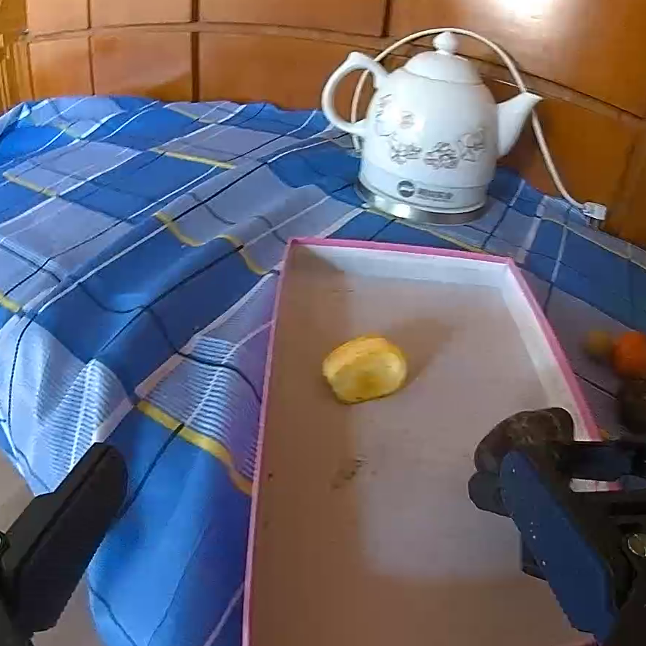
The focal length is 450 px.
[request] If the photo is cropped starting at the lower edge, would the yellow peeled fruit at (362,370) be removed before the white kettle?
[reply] Yes.
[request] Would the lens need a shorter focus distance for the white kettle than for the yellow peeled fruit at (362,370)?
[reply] No.
